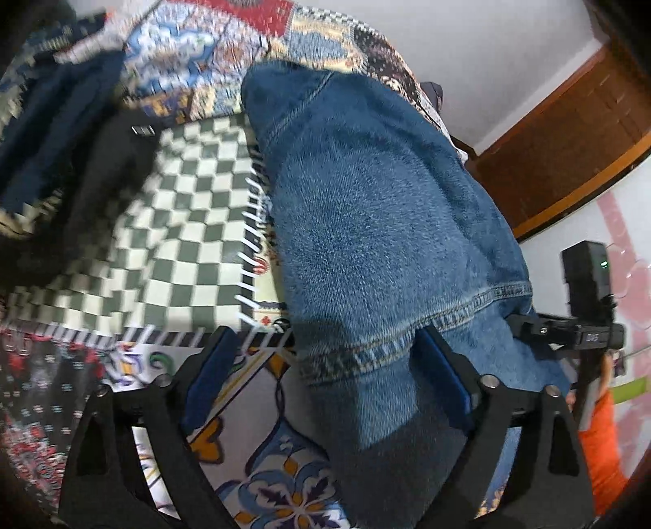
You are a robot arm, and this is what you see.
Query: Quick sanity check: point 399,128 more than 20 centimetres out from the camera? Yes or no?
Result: No.
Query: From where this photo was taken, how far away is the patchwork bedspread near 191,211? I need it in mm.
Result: About 136 millimetres.
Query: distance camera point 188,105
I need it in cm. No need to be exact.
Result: About 17 centimetres.
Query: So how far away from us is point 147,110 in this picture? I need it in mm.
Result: About 160 millimetres.
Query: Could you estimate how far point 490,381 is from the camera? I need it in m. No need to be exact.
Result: About 0.06 metres.
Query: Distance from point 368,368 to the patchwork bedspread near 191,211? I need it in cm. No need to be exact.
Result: About 13 centimetres.
